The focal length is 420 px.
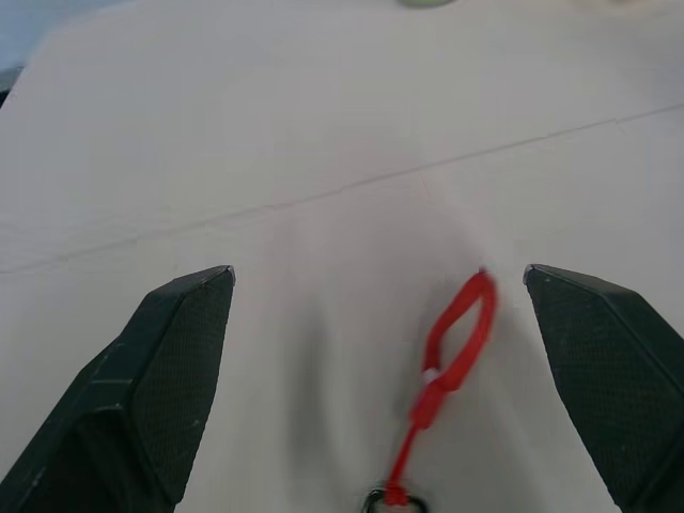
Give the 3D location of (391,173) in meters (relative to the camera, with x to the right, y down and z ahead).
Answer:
(0.029, -0.049, 0.249)

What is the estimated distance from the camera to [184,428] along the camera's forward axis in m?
0.071

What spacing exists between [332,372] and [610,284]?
0.115 meters

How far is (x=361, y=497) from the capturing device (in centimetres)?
13.9

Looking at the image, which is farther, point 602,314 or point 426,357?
point 426,357

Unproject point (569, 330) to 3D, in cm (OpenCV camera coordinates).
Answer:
(4.4, 1.4, 8.2)

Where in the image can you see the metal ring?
(373, 499)

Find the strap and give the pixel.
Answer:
(455, 342)

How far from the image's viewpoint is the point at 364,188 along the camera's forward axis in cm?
24.6

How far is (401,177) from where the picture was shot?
0.245 m

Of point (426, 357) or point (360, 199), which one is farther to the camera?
point (360, 199)

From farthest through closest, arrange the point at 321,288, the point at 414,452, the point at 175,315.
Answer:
1. the point at 321,288
2. the point at 414,452
3. the point at 175,315

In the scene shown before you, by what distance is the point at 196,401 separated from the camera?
7.6 cm

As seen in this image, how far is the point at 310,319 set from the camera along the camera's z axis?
0.622 ft

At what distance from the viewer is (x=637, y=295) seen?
0.072 m

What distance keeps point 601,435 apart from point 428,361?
0.301 feet

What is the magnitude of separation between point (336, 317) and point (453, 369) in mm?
57

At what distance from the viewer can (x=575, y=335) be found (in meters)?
0.080

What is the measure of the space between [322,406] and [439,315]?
0.060 meters
